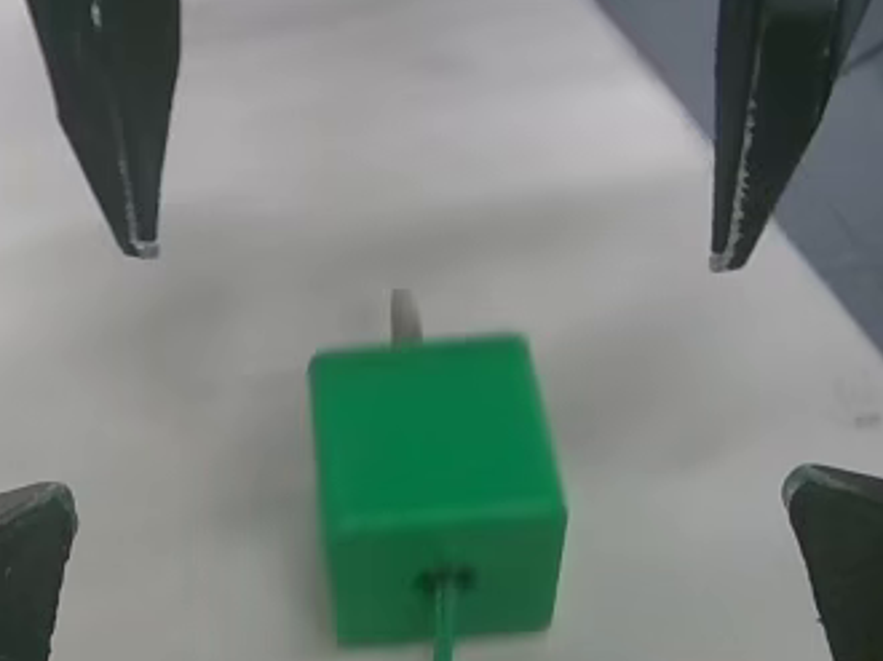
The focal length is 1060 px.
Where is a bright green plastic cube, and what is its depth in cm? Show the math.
Pixel: (440, 485)
Edge pixels: (319, 501), (556, 478)
Apparent size = sqrt((556 - 319)^2 + (501 - 478)^2) = 238 px
Real size: about 2.8 cm
Distance = focal length * real size / apparent size = 1060 * 2.8 / 238 = 12.5 cm
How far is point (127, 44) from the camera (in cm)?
13.3
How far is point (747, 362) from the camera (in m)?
0.170
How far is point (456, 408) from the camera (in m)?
0.132
